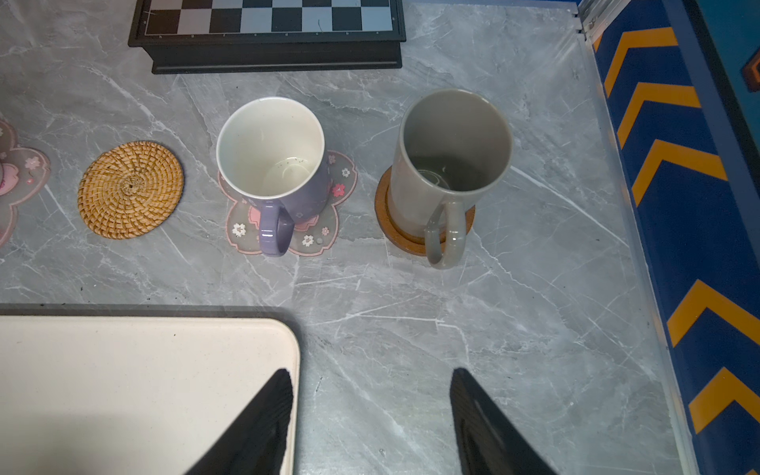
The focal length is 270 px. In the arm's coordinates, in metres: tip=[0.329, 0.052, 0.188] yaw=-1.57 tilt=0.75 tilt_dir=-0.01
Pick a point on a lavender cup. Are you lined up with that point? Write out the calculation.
Lavender cup: at (270, 144)
Where the gripper would land if lowered vertically: (365, 338)
Error right in the image ≈ -0.096 m
Error up in the image ≈ 0.174 m
Image right, in the arm's axes = (cos(yaw), sin(yaw)) = (cos(-1.57), sin(-1.57)) = (0.001, -1.000)
Image up, in the arm's axes = (-sin(yaw), cos(yaw)) = (1.000, 0.001)
Move = error right × image right + error up × image up = -0.096 × (0.001, -1.000) + 0.174 × (1.000, 0.001) = (0.174, 0.096) m
New position = tip + move = (0.329, 0.052) + (0.174, 0.096) = (0.503, 0.148) m
Distance to move = √(0.174² + 0.096²) = 0.199 m
Lined up (within 0.02 m)? 0.199 ≥ 0.02, so no
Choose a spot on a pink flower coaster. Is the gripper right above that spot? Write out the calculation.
Pink flower coaster: at (315, 234)
Where the gripper would land if lowered vertically: (365, 338)
Error right in the image ≈ -0.055 m
Error up in the image ≈ 0.098 m
Image right, in the arm's axes = (cos(yaw), sin(yaw)) = (cos(-1.57), sin(-1.57)) = (0.001, -1.000)
Image up, in the arm's axes = (-sin(yaw), cos(yaw)) = (1.000, 0.001)
Move = error right × image right + error up × image up = -0.055 × (0.001, -1.000) + 0.098 × (1.000, 0.001) = (0.098, 0.055) m
New position = tip + move = (0.329, 0.052) + (0.098, 0.055) = (0.427, 0.107) m
Distance to move = √(0.098² + 0.055²) = 0.112 m
Lined up (within 0.02 m)? 0.112 ≥ 0.02, so no
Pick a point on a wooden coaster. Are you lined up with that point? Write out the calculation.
Wooden coaster: at (133, 182)
Where the gripper would land if lowered vertically: (365, 338)
Error right in the image ≈ -0.255 m
Error up in the image ≈ 0.152 m
Image right, in the arm's axes = (cos(yaw), sin(yaw)) = (cos(-1.57), sin(-1.57)) = (0.001, -1.000)
Image up, in the arm's axes = (-sin(yaw), cos(yaw)) = (1.000, 0.001)
Move = error right × image right + error up × image up = -0.255 × (0.001, -1.000) + 0.152 × (1.000, 0.001) = (0.152, 0.255) m
New position = tip + move = (0.329, 0.052) + (0.152, 0.255) = (0.481, 0.307) m
Distance to move = √(0.152² + 0.255²) = 0.297 m
Lined up (within 0.02 m)? 0.297 ≥ 0.02, so no
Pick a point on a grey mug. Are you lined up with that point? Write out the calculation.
Grey mug: at (455, 134)
Where the gripper would land if lowered vertically: (365, 338)
Error right in the image ≈ 0.077 m
Error up in the image ≈ 0.162 m
Image right, in the arm's axes = (cos(yaw), sin(yaw)) = (cos(-1.57), sin(-1.57)) = (0.001, -1.000)
Image up, in the arm's axes = (-sin(yaw), cos(yaw)) = (1.000, 0.001)
Move = error right × image right + error up × image up = 0.077 × (0.001, -1.000) + 0.162 × (1.000, 0.001) = (0.162, -0.077) m
New position = tip + move = (0.329, 0.052) + (0.162, -0.077) = (0.491, -0.025) m
Distance to move = √(0.162² + (-0.077)²) = 0.179 m
Lined up (within 0.02 m)? 0.179 ≥ 0.02, so no
